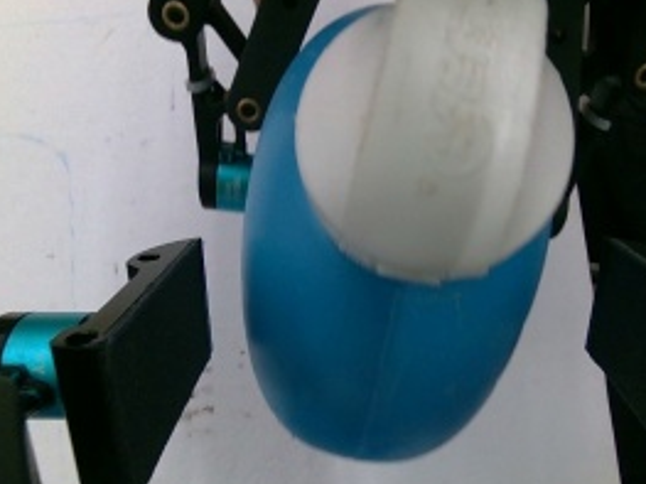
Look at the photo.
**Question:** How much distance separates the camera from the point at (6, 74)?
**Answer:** Depth: 34.1 centimetres.

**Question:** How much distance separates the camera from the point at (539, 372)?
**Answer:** Depth: 29.4 centimetres.

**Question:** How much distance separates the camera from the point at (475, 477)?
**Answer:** Depth: 28.7 centimetres.

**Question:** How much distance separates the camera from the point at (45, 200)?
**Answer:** Depth: 32.7 centimetres.

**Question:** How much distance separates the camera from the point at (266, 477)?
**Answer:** Depth: 29.4 centimetres.

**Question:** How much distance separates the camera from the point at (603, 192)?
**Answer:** Depth: 42.4 centimetres.

